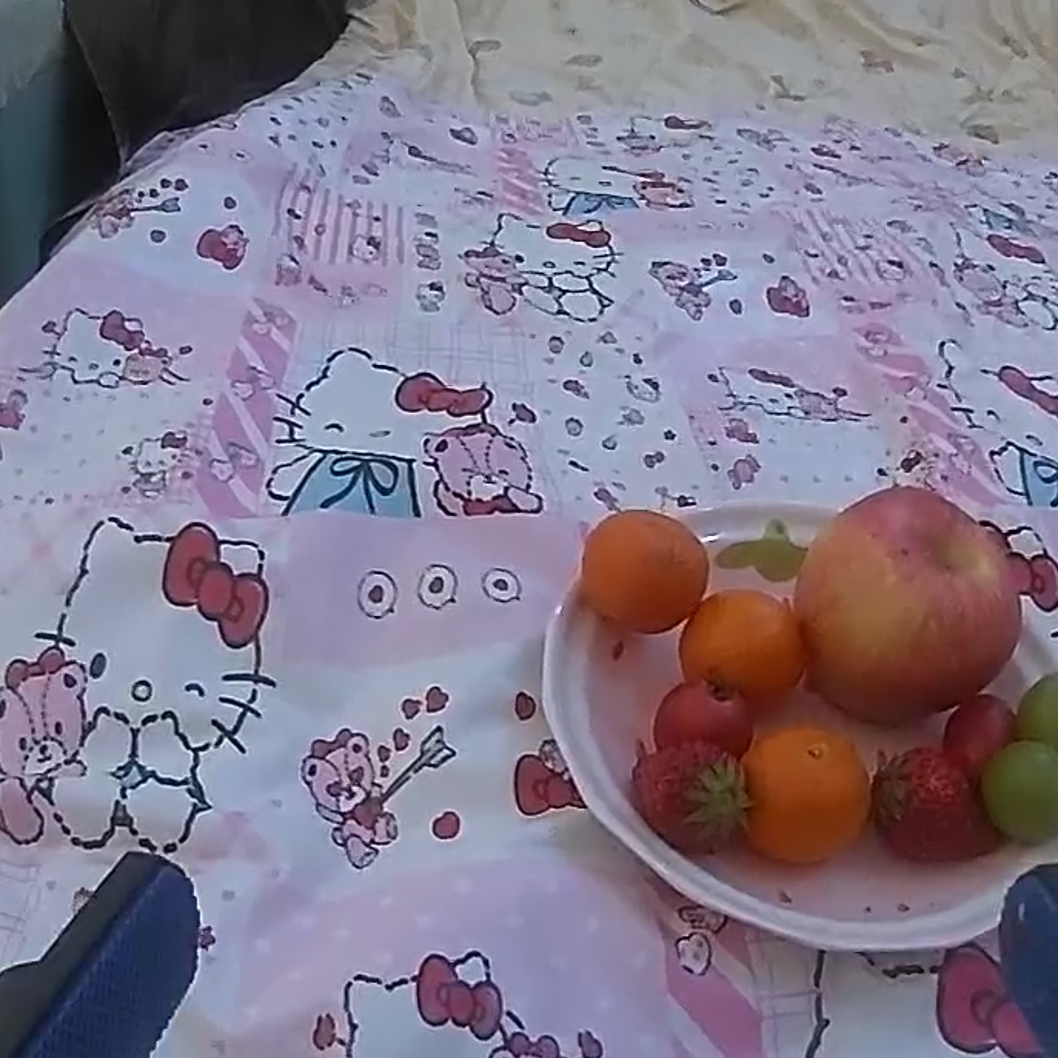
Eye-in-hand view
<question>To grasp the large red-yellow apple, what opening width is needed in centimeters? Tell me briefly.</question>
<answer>Somewhere near 7.8 centimeters.</answer>
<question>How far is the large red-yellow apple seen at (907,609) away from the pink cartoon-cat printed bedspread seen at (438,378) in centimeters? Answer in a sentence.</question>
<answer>It comes to 25.6 centimeters.</answer>
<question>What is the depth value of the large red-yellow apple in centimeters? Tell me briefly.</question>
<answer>About 29.1 centimeters.</answer>
